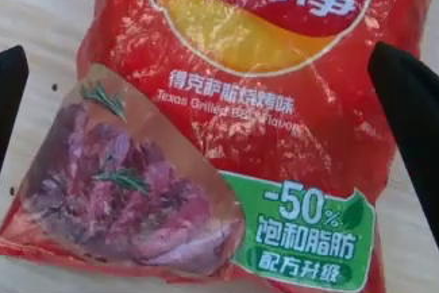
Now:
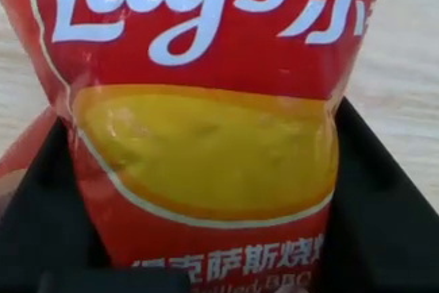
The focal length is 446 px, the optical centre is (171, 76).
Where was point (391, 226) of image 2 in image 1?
on the gripper
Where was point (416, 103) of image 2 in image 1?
out of view
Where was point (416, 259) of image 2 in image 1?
on the gripper
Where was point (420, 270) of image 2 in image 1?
on the gripper
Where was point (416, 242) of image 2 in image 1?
on the gripper
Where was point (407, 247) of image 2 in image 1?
on the gripper
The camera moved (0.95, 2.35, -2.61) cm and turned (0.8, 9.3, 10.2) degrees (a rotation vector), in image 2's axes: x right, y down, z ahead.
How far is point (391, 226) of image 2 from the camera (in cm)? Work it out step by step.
In image 1: it moves with the camera, so can't triangulate
Depth ≈ 7.7 cm
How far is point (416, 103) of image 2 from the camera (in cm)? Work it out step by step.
In image 1: out of view, so can't triangulate
Depth ≈ 23.1 cm
